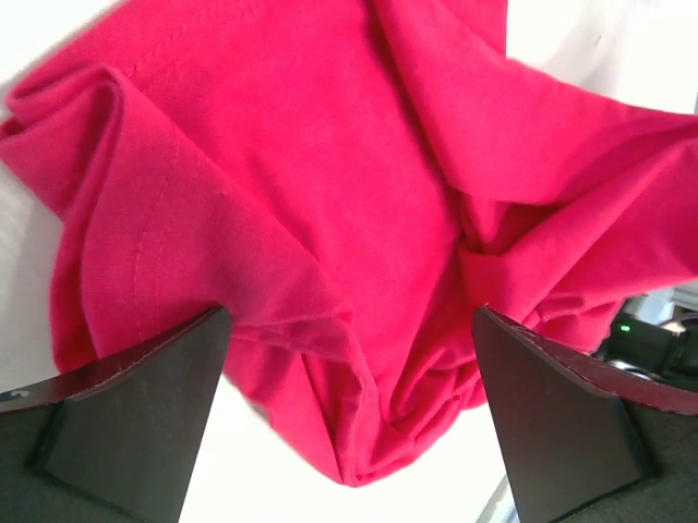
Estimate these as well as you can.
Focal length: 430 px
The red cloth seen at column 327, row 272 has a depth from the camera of 17.0 centimeters.
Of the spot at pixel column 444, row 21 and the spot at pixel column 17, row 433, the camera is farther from the spot at pixel column 444, row 21.
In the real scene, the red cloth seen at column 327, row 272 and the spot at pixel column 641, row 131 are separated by 19.2 centimeters, point to point.
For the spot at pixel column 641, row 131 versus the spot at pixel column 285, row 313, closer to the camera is the spot at pixel column 285, row 313.
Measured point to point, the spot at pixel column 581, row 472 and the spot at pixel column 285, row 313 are 9.8 centimeters apart.
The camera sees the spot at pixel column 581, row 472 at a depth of 7.9 centimeters.
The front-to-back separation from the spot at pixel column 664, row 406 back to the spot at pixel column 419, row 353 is 16.4 centimeters.
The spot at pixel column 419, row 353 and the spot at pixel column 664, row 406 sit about 16.6 centimeters from each other.
